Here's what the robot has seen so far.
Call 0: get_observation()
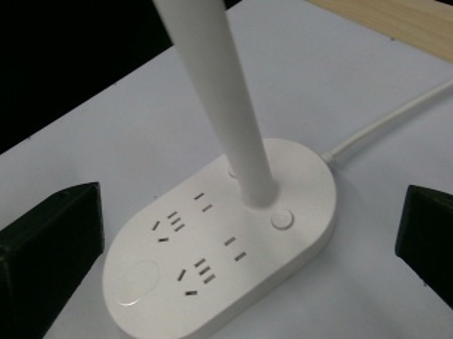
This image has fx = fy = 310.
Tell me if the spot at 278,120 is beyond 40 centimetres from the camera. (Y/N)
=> N.
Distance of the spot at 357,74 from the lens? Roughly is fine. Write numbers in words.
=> Thirty centimetres.
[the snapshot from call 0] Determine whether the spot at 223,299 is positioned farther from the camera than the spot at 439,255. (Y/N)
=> Y.
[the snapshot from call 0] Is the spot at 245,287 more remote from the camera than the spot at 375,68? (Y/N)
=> N.
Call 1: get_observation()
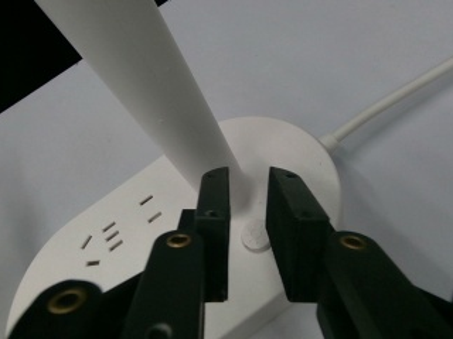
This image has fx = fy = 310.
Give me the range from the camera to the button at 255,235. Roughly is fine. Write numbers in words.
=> Thirteen centimetres.
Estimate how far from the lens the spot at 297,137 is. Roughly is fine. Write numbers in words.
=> Sixteen centimetres.
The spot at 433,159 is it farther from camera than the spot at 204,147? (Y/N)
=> Y.
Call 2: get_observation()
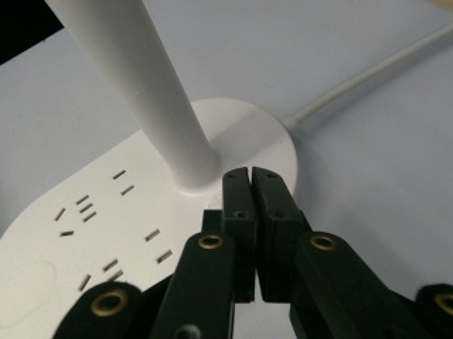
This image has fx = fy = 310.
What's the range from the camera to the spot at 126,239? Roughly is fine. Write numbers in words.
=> Fifteen centimetres.
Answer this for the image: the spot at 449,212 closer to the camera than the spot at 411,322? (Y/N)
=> N.
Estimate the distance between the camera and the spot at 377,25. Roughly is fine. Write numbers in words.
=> Twenty-three centimetres.
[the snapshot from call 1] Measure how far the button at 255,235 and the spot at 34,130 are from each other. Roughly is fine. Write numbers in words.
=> Twenty-six centimetres.
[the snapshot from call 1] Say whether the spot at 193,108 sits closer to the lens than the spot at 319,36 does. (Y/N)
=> Y.
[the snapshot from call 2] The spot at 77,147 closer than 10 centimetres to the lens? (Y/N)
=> N.
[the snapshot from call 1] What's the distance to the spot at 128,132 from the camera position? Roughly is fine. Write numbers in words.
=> Twenty-five centimetres.
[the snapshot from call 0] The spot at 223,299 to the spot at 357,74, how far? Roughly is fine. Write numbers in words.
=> Twenty-four centimetres.
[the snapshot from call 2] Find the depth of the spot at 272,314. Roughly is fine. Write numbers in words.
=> Fifteen centimetres.
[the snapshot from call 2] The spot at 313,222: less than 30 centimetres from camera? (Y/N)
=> Y.
